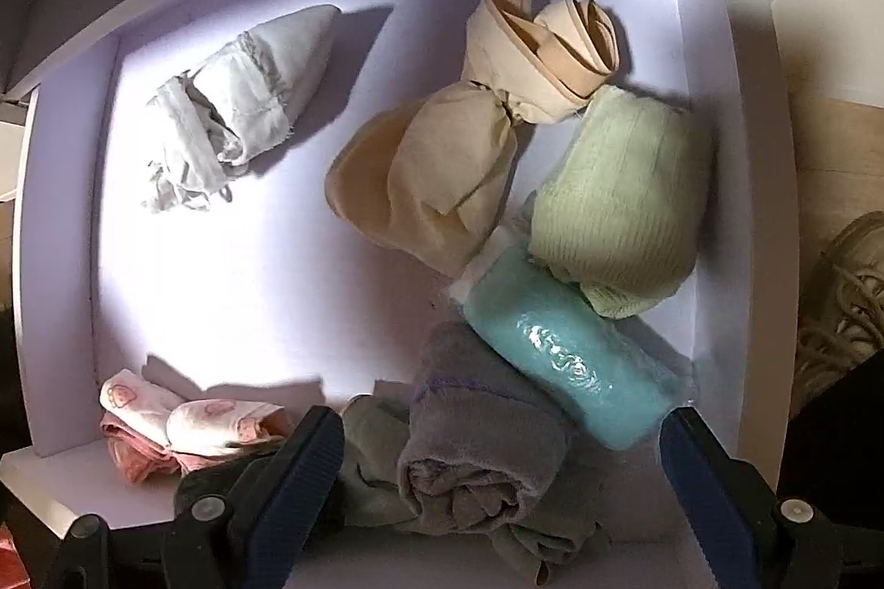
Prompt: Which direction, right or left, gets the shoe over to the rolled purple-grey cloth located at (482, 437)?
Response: left

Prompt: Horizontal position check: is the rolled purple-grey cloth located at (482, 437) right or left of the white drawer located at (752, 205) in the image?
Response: left

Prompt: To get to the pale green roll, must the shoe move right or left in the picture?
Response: left

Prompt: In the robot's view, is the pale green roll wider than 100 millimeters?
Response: no

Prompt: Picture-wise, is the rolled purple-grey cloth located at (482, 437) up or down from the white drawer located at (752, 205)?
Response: down

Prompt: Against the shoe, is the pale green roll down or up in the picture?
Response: up

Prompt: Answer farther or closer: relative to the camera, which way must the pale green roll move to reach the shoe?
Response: farther

